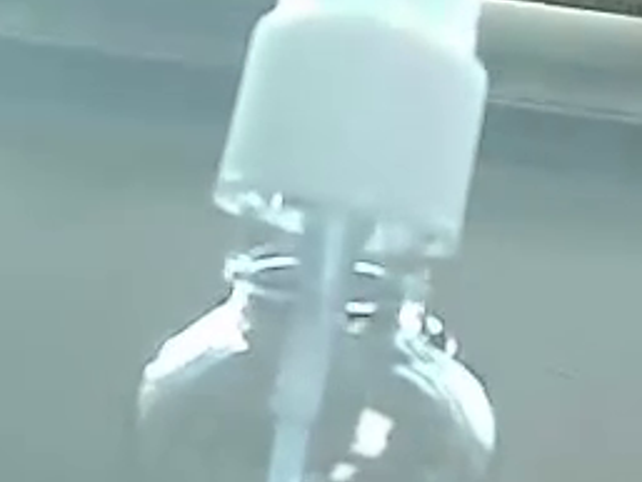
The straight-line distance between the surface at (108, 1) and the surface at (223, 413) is 23.0 cm.
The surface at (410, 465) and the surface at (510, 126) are 25.6 cm apart.
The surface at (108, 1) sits 33.7 cm from the camera.
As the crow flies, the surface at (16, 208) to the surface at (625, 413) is 21.8 cm.
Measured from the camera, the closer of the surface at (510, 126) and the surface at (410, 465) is the surface at (410, 465).
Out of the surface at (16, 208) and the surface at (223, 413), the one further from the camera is the surface at (16, 208).
